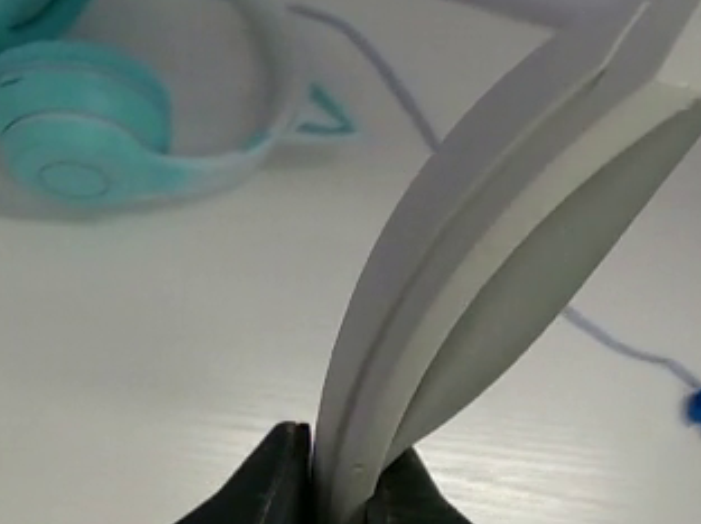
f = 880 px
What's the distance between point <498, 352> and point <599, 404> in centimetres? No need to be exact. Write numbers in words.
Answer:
Forty-one centimetres
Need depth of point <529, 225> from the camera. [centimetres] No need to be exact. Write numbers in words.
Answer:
Ten centimetres
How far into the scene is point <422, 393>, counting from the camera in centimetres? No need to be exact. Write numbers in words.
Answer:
Eleven centimetres
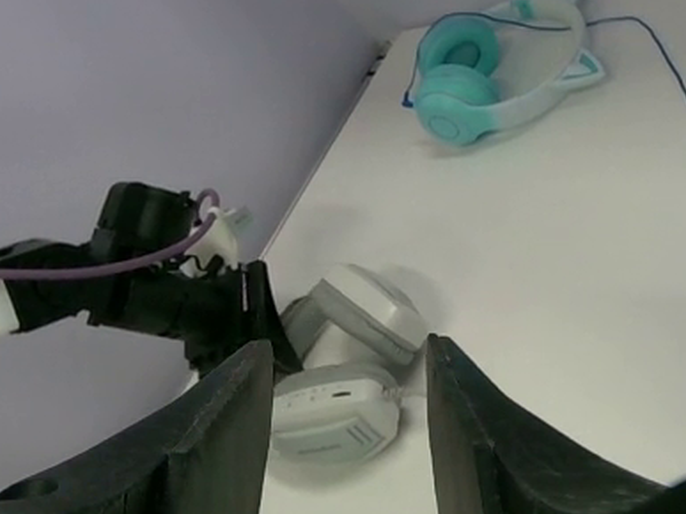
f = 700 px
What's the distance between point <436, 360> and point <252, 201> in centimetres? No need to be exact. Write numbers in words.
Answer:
Eighty-five centimetres
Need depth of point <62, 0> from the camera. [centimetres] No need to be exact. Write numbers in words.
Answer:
Seventy-nine centimetres
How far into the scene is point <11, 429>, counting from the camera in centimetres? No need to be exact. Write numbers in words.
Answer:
Eighty-two centimetres
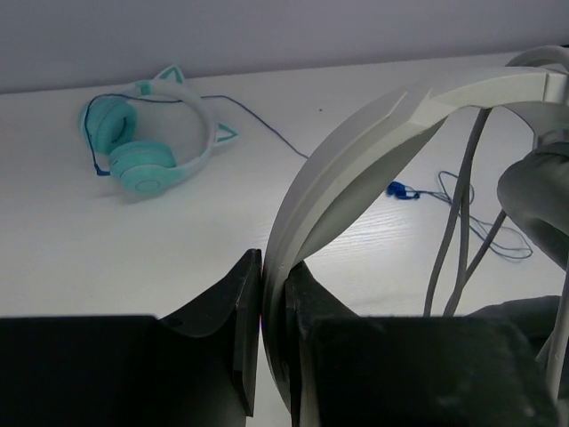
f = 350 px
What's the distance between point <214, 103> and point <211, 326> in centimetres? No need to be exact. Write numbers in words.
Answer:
Fifty-seven centimetres
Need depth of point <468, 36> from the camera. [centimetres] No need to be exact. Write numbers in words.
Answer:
Sixty-three centimetres
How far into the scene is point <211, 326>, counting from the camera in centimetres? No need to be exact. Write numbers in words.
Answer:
Seven centimetres
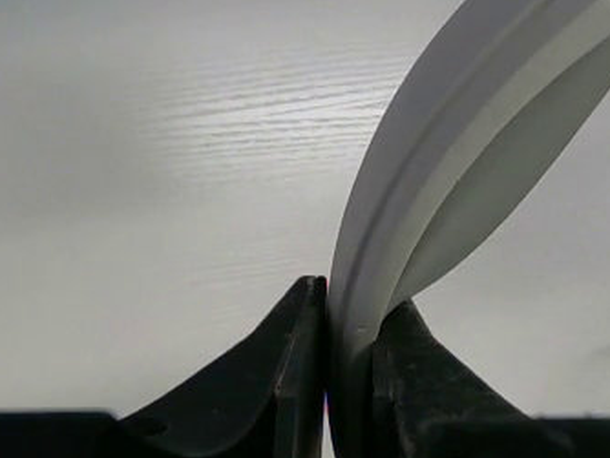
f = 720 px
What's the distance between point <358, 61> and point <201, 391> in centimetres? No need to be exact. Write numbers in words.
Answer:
Forty-four centimetres
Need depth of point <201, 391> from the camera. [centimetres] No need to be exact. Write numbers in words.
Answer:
Nine centimetres
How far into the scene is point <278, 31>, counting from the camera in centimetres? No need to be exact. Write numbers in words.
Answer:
Forty-nine centimetres
